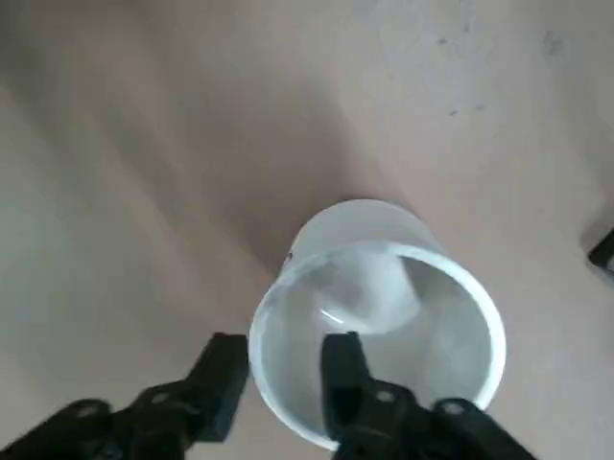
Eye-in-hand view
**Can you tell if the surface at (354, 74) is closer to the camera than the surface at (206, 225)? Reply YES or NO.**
YES.

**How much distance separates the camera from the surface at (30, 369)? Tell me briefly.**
264 mm, roughly.

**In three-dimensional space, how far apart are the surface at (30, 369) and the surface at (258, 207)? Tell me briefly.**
They're about 211 mm apart.

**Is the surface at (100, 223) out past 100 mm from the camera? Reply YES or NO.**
YES.

